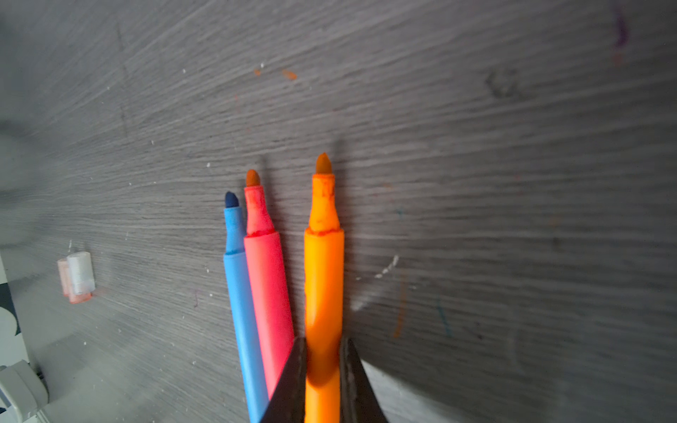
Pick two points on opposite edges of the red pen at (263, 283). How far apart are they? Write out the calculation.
Physical size: about 1.5 cm
Edges: (250, 286), (286, 280)
Apparent size = sqrt((286 - 250)^2 + (286 - 280)^2) = 36 px
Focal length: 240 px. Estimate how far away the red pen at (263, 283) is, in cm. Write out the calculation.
Depth = focal length * physical size / apparent size = 240 * 1.5 / 36 = 10.0 cm
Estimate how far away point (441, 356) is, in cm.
8.2
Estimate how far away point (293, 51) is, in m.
0.091
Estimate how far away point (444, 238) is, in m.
0.076
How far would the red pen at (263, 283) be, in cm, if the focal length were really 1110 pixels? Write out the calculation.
Depth = focal length * physical size / apparent size = 1110 * 1.5 / 36 = 46.2 cm
